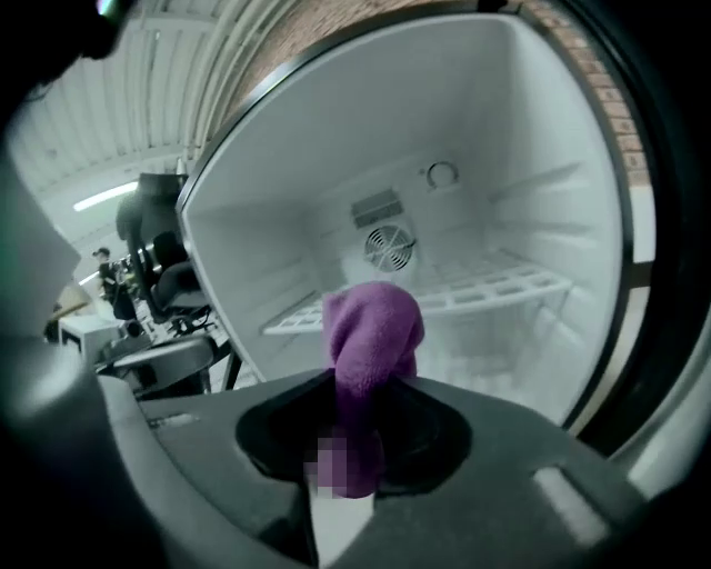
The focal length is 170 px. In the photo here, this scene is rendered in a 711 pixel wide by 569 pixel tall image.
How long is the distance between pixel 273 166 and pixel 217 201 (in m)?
0.085

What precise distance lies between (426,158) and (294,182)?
0.643 feet

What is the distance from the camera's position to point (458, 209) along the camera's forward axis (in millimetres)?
215

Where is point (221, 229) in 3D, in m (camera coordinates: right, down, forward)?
(-0.192, -0.081, 0.193)

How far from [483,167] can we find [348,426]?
0.286 meters

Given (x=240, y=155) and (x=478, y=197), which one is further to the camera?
(x=478, y=197)

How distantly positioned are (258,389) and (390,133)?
251mm

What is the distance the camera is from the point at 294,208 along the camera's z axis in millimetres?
297

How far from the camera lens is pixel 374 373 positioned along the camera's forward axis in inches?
3.19

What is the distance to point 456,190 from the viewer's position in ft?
0.680

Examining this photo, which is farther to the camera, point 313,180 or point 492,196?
point 313,180

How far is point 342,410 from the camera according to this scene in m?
0.085

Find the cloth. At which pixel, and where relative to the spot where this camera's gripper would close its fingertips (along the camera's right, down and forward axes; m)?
[371,332], offset (0.014, -0.028, -0.019)

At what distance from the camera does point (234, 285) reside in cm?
20.5

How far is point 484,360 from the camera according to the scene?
272 mm

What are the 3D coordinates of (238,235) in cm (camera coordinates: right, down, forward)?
(-18.0, -7.8, 21.6)

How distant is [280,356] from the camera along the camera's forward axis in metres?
0.244

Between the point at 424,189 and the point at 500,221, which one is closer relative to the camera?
the point at 500,221

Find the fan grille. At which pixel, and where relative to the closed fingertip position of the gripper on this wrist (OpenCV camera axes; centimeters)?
(390, 248), offset (6.1, -11.7, 16.6)
